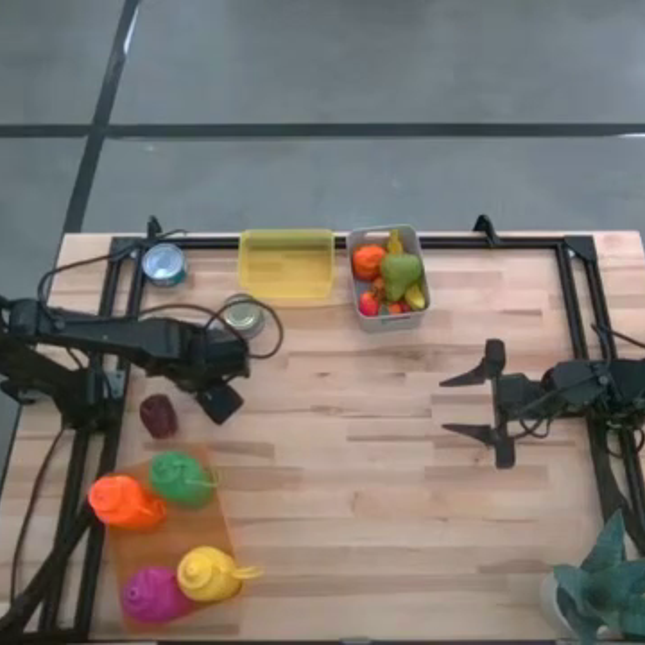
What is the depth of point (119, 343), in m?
0.75
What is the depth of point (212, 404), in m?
0.95
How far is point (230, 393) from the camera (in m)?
0.96
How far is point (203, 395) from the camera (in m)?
0.97
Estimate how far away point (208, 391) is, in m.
0.96
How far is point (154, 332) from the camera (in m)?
0.79
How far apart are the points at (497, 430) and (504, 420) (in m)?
0.02
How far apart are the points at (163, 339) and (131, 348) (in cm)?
4.5
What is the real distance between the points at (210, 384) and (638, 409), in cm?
68.9
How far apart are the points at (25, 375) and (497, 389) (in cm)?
67.2
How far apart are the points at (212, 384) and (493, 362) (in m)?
0.46
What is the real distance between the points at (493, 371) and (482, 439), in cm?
10.4
